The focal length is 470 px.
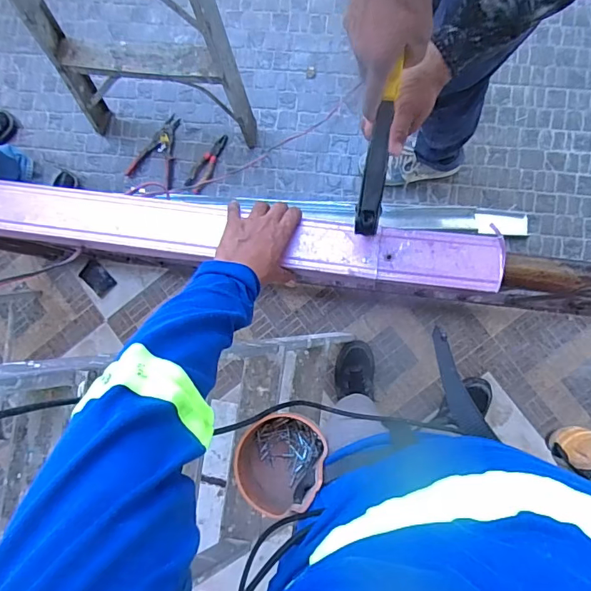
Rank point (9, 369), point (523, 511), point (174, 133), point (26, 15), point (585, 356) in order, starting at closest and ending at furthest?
point (523, 511), point (9, 369), point (26, 15), point (585, 356), point (174, 133)

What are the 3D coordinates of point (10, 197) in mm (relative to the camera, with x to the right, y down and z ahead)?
(-410, -141, 673)

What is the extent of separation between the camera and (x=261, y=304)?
1.440 metres

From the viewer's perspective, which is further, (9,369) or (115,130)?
(115,130)

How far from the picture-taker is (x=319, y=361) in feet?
3.867

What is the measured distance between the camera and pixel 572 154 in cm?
137.0

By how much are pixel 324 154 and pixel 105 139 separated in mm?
723

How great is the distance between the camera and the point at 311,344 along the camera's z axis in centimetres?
110.7

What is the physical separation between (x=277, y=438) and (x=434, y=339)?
2.977 feet

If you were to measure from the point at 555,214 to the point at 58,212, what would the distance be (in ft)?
4.260

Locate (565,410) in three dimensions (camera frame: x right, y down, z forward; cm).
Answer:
(77.6, 33.1, 134.9)

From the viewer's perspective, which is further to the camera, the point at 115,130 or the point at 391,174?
the point at 115,130

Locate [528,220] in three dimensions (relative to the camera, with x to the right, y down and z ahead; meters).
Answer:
(0.679, -0.218, 1.362)

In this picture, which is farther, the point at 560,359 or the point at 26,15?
the point at 560,359

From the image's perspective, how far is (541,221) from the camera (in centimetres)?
136.2

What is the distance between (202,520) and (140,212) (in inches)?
44.42

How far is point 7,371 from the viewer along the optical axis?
0.476 metres

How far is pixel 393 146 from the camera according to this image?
55.3 cm

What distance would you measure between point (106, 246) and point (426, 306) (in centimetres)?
98.8

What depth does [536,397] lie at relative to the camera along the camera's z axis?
1362 mm

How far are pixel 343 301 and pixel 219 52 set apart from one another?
74.2 cm

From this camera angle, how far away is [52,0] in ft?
5.046

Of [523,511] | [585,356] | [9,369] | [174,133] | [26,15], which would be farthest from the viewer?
[174,133]
